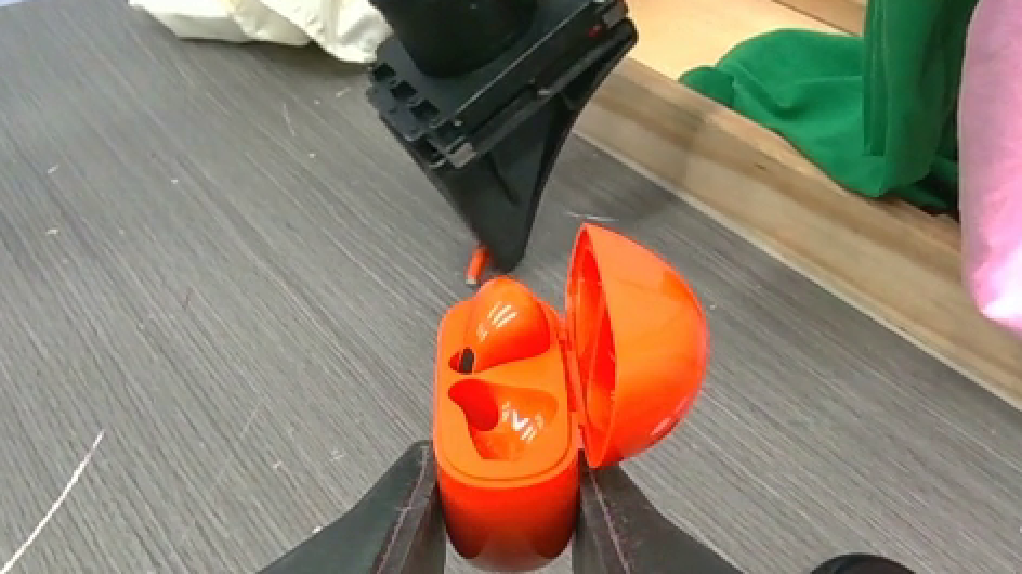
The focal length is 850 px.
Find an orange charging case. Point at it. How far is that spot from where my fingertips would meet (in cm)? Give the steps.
Where the fingertips would meet: at (508, 464), depth ≈ 14.9 cm
Orange charging case: at (540, 390), depth ≈ 12.6 cm
Forward = object depth - fingertip depth = 12.6 - 14.9 = -2.3 cm
Right of the fingertips ≈ 0.5 cm
Down from the fingertips ≈ -1.4 cm
Distance = √(forward² + right² + down²) = √((-2.3)² + 0.5² + (-1.4)²) = 2.7 cm
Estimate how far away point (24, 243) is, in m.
0.412
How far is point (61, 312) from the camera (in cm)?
37.9
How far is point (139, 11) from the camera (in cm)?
58.2
